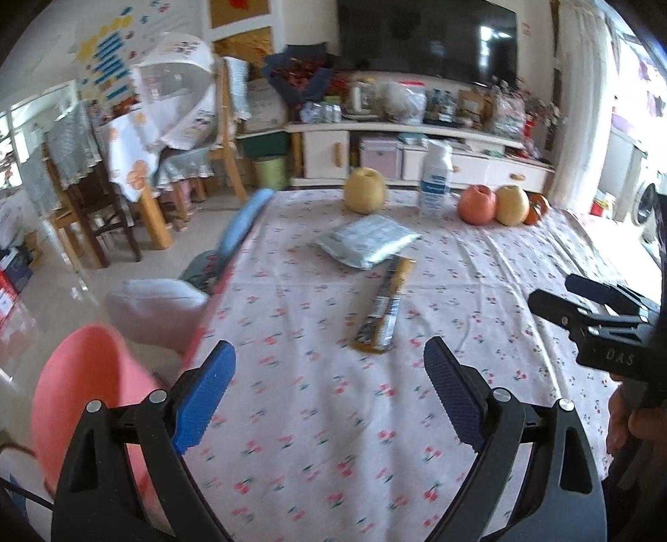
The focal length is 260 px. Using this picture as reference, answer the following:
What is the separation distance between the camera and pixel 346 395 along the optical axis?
8.38 inches

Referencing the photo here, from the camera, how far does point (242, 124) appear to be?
4.353 feet

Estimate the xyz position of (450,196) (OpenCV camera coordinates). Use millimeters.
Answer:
(256, -162, 504)

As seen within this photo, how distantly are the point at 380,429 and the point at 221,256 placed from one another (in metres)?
0.34

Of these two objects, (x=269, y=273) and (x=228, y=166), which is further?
(x=228, y=166)

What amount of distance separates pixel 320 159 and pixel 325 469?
142.7 centimetres

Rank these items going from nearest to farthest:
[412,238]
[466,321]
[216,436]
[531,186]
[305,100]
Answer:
1. [216,436]
2. [466,321]
3. [412,238]
4. [305,100]
5. [531,186]

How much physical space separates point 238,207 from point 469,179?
56.19 inches

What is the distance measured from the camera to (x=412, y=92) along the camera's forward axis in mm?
1072

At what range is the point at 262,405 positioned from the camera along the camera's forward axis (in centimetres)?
20.5

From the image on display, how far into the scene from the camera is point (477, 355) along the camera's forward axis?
9.08 inches

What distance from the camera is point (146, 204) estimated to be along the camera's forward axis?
40.57 inches

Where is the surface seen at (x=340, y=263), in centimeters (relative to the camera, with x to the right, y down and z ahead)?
(1.0, -1.0, 35.0)

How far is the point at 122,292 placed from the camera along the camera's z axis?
0.31 meters

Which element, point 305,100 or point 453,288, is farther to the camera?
point 305,100

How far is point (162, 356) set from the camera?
1.705 ft

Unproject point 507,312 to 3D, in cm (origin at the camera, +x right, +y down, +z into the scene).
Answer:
(21.9, 5.1, 26.9)

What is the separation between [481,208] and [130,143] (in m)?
1.36

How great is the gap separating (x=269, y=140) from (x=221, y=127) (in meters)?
0.33

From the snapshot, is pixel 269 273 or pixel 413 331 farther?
pixel 269 273

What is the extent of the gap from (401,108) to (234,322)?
4.442 ft

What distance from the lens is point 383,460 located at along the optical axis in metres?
0.17

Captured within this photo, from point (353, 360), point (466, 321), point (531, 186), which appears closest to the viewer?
point (353, 360)
